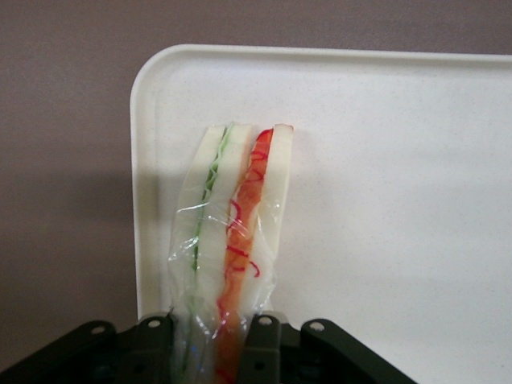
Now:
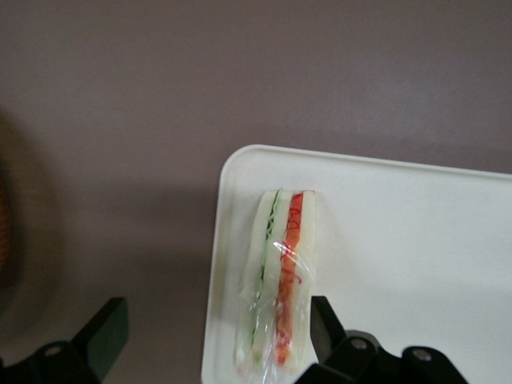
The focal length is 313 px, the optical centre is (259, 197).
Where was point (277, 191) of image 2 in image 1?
[225, 126]
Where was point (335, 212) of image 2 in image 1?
[315, 148]
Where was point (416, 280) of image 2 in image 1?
[440, 238]
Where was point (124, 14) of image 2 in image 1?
out of view
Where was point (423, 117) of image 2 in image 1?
out of view
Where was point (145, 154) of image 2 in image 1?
[10, 86]
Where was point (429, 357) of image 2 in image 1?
on the gripper
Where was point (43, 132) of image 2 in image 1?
out of view
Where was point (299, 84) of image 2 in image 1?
out of view
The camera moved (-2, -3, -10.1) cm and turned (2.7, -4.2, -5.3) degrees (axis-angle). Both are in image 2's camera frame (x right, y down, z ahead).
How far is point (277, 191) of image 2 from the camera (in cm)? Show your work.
Same point in image 1: (225, 126)
Lens distortion: small
Corrected for the turn = (225, 126) rotated by (-2.7, 4.2, 5.3) degrees = (254, 140)
Disparity in y = 140 - 191 = -51 px
Pixels from centre = 140 - 197 = -57 px
Depth = (focal length · move down - pixels from centre · move ahead) / disparity = (313 · (-3) - (-57) · (-10.1)) / (-51) = (-939 - 575.7) / (-51) = -1514.7 / (-51) = 29.7 cm
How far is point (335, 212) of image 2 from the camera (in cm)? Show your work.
Same point in image 1: (315, 148)
Lens distortion: small
Corrected for the turn = (315, 148) rotated by (-2.7, 4.2, 5.3) degrees = (342, 169)
Disparity in y = 169 - 212 = -43 px
Pixels from centre = 169 - 197 = -28 px
Depth = (focal length · move down - pixels from centre · move ahead) / disparity = (313 · (-3) - (-28) · (-10.1)) / (-43) = (-939 - 282.8) / (-43) = -1221.8 / (-43) = 28.4 cm
